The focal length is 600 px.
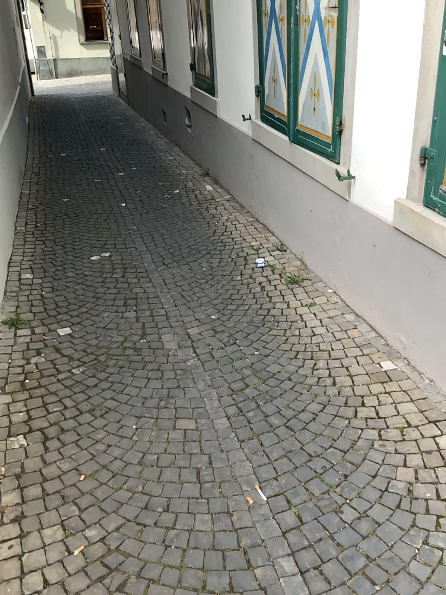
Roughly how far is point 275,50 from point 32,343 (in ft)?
8.50

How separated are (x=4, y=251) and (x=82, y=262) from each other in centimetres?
73

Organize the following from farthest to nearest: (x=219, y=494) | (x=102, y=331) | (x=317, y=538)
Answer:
(x=102, y=331)
(x=219, y=494)
(x=317, y=538)

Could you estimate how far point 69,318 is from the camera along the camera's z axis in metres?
3.70

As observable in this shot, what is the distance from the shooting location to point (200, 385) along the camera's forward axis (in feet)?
9.96

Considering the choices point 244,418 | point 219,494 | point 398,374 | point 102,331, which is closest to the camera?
point 219,494

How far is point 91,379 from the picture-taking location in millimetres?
3063

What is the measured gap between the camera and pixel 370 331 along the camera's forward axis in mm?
3352

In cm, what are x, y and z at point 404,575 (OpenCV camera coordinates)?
(59, 91, 194)

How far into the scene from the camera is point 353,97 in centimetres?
319

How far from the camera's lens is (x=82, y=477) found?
238cm

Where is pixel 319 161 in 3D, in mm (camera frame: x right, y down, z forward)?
(614, -857, 3745)

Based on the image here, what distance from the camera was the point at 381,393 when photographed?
2825mm

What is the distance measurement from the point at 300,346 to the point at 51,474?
150 centimetres

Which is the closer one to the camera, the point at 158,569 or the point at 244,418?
the point at 158,569

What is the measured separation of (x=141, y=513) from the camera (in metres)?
2.22

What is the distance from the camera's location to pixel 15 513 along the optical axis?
2187 millimetres

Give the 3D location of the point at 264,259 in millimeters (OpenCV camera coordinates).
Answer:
(307, -282, 4408)

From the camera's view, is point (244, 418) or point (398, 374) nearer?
point (244, 418)

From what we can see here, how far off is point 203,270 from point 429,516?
2.59 metres

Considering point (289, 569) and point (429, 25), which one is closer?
point (289, 569)

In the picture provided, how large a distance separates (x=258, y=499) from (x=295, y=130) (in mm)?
2614

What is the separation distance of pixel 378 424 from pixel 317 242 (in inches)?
65.1
